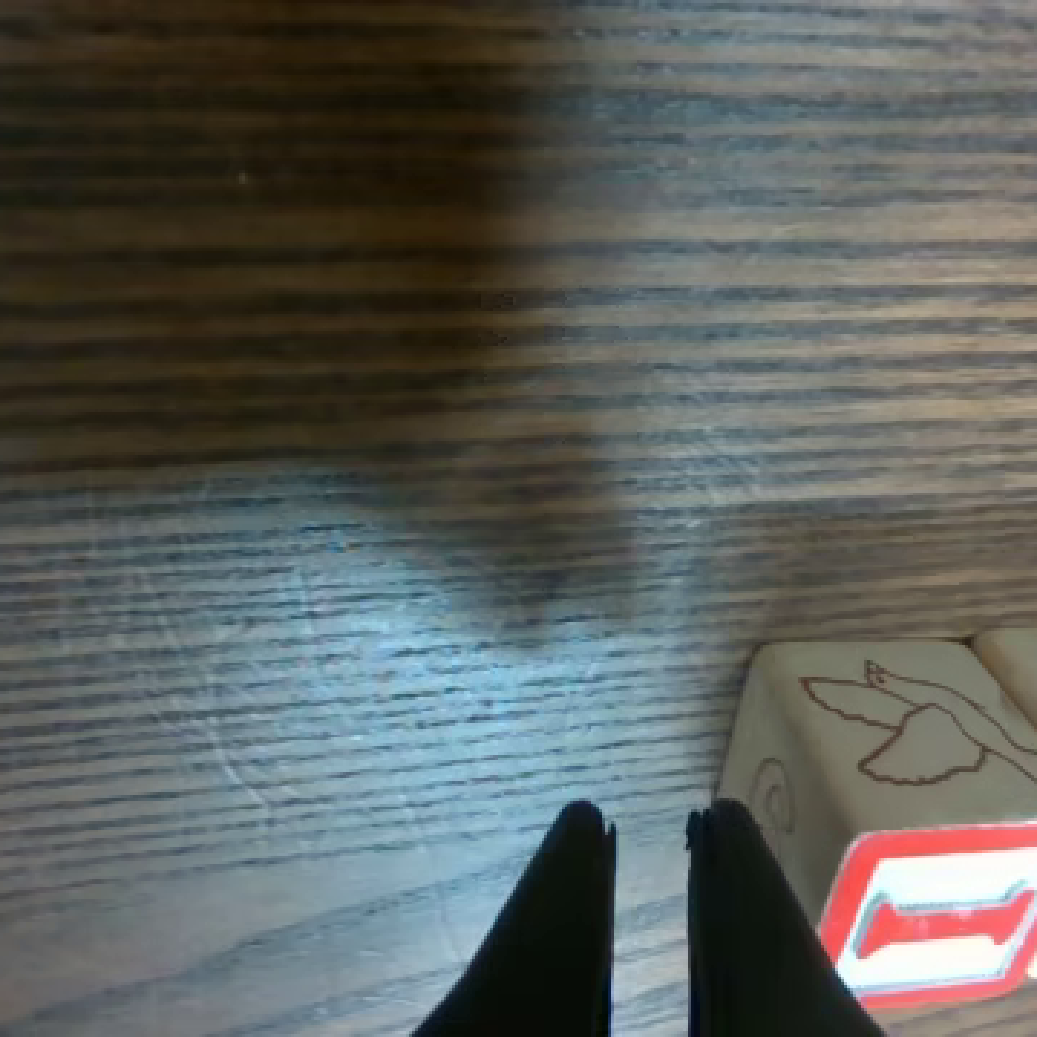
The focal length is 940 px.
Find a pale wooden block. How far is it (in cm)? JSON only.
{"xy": [908, 790], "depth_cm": 9.4}
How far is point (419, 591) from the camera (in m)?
0.101
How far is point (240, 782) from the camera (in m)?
0.109
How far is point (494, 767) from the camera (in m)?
0.116
